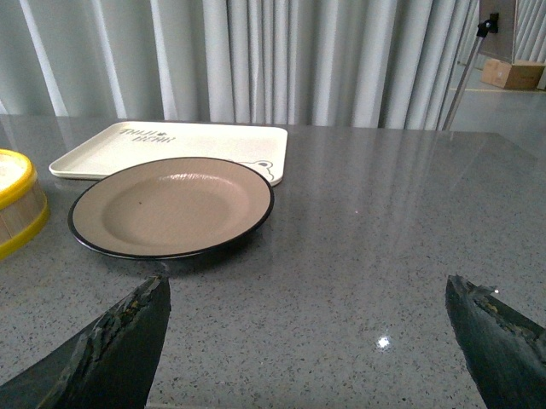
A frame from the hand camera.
Along the direction of approach, how far does the plate at 175,208 lie ahead of the tips, in inches? Tell me briefly.
=> Still 11.3 inches.
Which way should the end effector shift to line up with the plate at 175,208, left or right? Answer in a sentence.
=> I'd say left.
